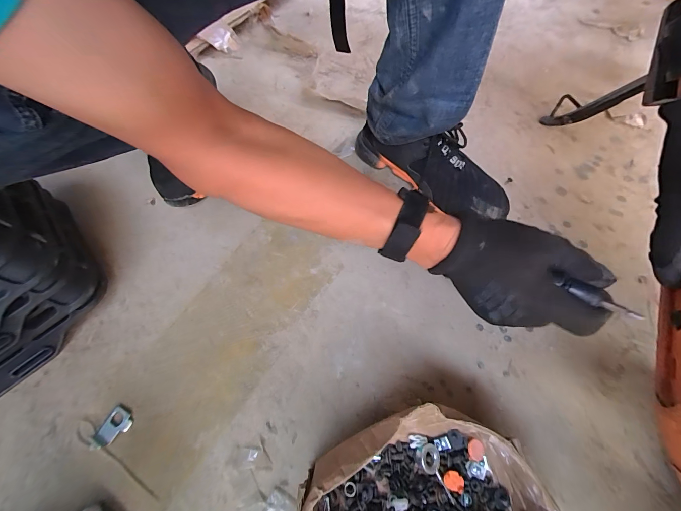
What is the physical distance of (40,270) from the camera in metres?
0.332

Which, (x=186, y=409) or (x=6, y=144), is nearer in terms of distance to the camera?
(x=6, y=144)

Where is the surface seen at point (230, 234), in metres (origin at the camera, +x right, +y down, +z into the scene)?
(-0.172, -0.033, 0.471)

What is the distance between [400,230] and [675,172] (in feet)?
0.646

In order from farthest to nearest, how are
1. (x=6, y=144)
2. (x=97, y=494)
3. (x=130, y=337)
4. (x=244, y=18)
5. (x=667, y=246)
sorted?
(x=244, y=18) > (x=130, y=337) > (x=97, y=494) > (x=667, y=246) > (x=6, y=144)

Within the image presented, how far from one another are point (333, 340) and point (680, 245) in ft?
1.067

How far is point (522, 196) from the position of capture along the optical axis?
479 mm

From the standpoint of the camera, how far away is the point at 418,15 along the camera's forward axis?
277 mm

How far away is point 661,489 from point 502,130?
0.525m

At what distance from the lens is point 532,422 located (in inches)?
13.10

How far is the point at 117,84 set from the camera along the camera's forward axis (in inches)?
6.92

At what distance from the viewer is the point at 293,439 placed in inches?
13.19

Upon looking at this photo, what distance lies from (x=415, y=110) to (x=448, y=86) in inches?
2.30

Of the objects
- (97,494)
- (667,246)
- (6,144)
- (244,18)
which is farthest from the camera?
(244,18)

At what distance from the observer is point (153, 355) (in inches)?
15.29

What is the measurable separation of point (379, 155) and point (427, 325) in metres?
0.275

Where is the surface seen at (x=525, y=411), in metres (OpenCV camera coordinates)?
(0.209, 0.176, 0.338)

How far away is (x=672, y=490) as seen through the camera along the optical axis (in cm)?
30.7

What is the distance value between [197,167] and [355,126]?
1.330 ft

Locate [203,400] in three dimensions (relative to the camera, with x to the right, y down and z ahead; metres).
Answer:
(-0.163, 0.173, 0.356)

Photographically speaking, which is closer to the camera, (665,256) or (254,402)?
(665,256)

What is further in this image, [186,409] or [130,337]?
[130,337]

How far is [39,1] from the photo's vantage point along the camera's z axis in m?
0.142
